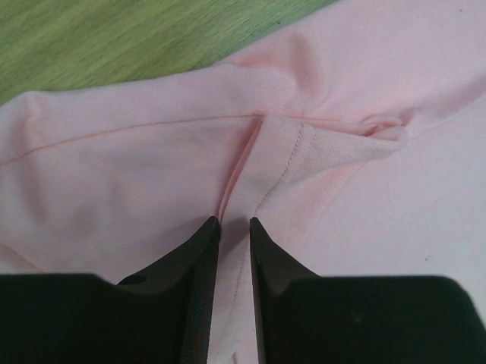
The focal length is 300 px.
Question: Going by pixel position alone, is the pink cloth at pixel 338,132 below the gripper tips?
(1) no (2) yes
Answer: 1

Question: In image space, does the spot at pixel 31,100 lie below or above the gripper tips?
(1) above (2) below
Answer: 1

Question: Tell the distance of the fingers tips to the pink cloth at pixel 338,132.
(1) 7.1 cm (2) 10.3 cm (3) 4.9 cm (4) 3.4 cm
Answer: 1

